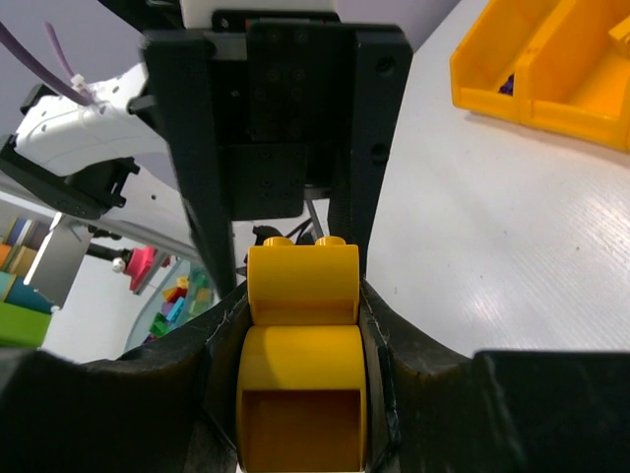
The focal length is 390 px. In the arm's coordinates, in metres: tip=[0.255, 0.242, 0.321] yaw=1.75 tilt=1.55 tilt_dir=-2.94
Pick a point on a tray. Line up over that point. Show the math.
Tray: pixel (492, 94)
Where the gripper would land: (587, 414)
Gap right in the picture ≈ 0.044 m, ignoring height (the point only appears left of the landing spot because of the viewpoint)
Gap up in the picture ≈ 0.347 m
Picture right, in the arm's axes = (cos(yaw), sin(yaw)) = (cos(1.75), sin(1.75)) = (-0.178, 0.984)
Picture up, in the arm's axes = (-sin(yaw), cos(yaw)) = (-0.984, -0.178)
Move = gap right * picture right + gap up * picture up = 0.044 * (-0.178, 0.984) + 0.347 * (-0.984, -0.178) = (-0.349, -0.018) m
Target = tip + move = (0.255, 0.242) + (-0.349, -0.018) = (-0.094, 0.224) m
Distance to move = sqrt((-0.349)^2 + (-0.018)^2) = 0.349 m
Lined up before moving (within 0.02 m)? 0.349 >= 0.02, so no
